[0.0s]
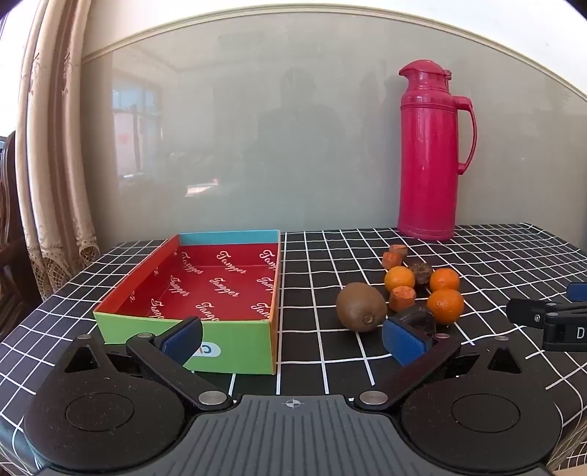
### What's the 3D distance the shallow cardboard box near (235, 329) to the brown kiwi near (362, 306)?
About 12.1 centimetres.

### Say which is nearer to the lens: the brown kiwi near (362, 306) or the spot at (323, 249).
The brown kiwi near (362, 306).

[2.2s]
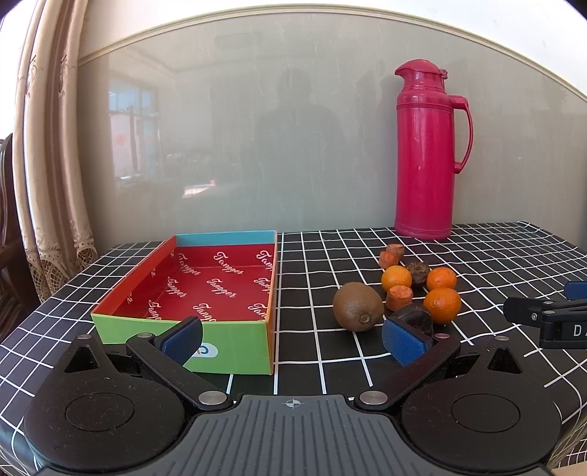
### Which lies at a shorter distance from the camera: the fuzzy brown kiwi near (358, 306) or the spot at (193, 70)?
The fuzzy brown kiwi near (358, 306).

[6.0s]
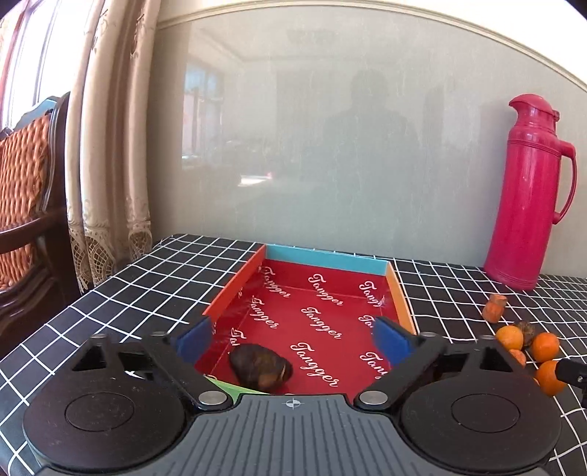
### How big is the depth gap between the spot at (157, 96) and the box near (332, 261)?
About 16.6 centimetres.

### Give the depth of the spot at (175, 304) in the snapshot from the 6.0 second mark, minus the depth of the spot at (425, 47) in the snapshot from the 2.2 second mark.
-16.2 centimetres.

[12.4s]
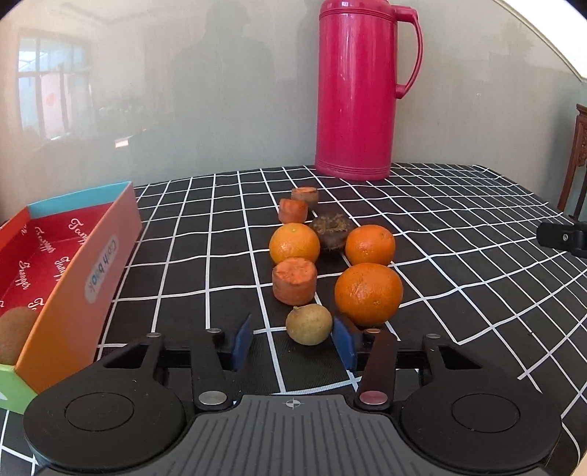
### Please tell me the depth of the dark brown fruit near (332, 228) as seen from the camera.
About 23.1 centimetres.

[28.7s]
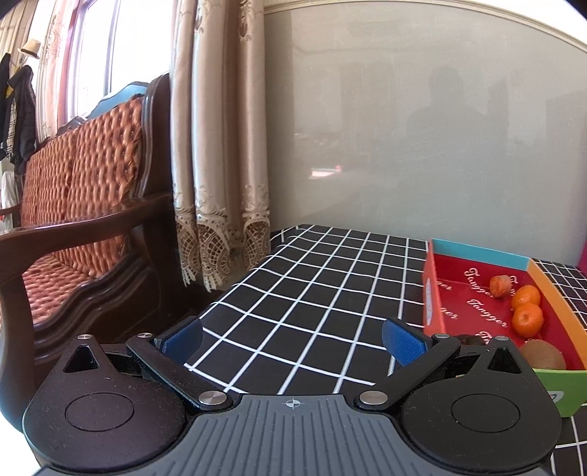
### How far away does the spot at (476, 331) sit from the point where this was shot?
About 23.5 centimetres.

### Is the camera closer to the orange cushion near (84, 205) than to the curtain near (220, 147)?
No.

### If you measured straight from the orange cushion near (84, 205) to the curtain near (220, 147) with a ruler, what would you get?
About 52.1 centimetres.

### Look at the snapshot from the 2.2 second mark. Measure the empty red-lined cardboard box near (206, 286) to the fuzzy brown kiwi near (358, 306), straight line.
About 21.4 centimetres.

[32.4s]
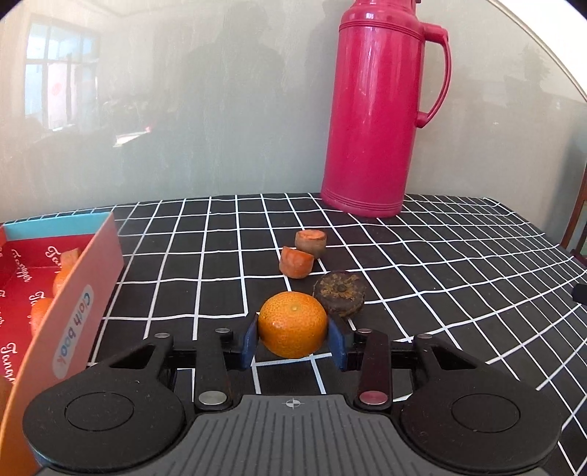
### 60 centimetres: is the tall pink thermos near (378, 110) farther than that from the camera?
No.

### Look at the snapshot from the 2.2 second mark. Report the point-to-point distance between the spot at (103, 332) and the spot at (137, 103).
About 57.2 centimetres.

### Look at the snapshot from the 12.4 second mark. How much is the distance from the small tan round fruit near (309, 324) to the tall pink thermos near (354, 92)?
About 35.1 centimetres.

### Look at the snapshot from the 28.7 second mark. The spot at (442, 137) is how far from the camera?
About 45.0 centimetres.

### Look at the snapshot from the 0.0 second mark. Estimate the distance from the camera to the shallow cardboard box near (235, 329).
About 19.2 centimetres.

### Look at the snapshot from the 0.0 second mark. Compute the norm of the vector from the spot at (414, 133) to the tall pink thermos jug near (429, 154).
About 5.1 centimetres.

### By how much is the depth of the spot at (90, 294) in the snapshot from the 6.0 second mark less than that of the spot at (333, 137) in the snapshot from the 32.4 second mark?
7.2 centimetres.

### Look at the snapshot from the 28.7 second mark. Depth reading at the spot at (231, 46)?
About 44.4 centimetres.

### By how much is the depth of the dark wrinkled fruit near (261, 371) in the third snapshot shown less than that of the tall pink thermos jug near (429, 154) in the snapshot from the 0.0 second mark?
28.2 centimetres.

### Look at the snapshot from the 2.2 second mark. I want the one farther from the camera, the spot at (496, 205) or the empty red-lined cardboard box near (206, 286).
The spot at (496, 205).

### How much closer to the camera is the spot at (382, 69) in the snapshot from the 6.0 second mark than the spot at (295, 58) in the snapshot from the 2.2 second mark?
6.6 centimetres.

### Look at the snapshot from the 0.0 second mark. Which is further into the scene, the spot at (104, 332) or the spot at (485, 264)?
The spot at (485, 264).

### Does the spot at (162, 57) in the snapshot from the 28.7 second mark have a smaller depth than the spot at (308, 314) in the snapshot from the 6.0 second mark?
No.

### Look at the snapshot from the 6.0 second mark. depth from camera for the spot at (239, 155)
About 53.8 centimetres.

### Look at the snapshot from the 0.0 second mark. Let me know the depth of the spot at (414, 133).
About 46.7 centimetres.

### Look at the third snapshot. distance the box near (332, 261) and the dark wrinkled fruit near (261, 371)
About 19.7 centimetres.

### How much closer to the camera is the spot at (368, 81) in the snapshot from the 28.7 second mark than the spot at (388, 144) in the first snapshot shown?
9.4 centimetres.

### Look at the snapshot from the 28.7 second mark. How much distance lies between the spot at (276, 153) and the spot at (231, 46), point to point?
About 27.2 centimetres.

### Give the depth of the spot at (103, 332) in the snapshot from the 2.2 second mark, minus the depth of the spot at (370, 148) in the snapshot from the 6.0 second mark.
-29.2 centimetres.

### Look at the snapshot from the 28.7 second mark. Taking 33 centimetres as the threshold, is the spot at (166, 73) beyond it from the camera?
Yes.

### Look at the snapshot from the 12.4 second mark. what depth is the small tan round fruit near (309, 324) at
About 14.1 centimetres.

